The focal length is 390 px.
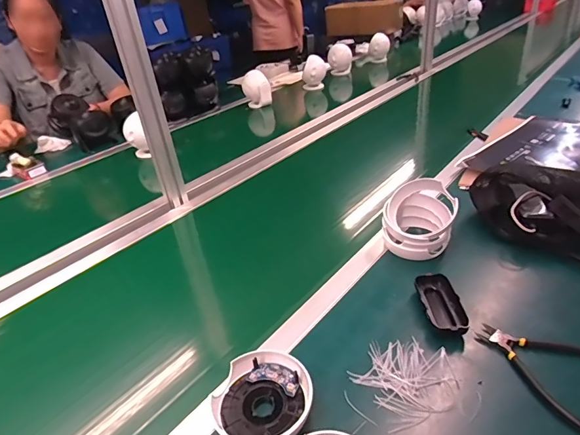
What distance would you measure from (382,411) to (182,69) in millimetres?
1317

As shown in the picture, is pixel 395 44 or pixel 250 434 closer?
pixel 250 434

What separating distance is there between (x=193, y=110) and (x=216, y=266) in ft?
2.46

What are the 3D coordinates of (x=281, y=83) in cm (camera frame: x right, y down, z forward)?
(-3.9, -62.9, 182.8)

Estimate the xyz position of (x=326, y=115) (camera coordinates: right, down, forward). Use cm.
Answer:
(13.3, -36.8, 140.4)

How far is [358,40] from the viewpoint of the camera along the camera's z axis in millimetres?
2340

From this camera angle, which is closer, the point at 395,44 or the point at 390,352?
the point at 390,352

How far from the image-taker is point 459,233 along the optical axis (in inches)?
28.47

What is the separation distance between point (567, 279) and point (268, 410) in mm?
518

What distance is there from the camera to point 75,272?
0.94 m

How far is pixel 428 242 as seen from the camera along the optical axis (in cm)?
65.7

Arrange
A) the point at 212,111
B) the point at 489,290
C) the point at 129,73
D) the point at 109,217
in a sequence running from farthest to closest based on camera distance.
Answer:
the point at 109,217 → the point at 212,111 → the point at 129,73 → the point at 489,290

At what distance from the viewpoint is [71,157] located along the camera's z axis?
4.417ft

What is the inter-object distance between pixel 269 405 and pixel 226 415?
5.2 cm

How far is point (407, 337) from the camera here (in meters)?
0.55

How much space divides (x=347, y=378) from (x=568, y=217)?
51.1cm

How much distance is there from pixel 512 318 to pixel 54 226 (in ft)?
6.13

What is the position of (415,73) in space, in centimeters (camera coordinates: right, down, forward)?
(58.4, -67.4, 180.3)

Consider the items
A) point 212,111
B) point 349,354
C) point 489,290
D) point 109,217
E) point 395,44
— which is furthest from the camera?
point 395,44

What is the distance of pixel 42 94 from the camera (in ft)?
5.13

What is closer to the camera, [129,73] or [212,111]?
[129,73]

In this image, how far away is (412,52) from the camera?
2625 mm

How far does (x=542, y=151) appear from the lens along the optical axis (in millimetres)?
1024
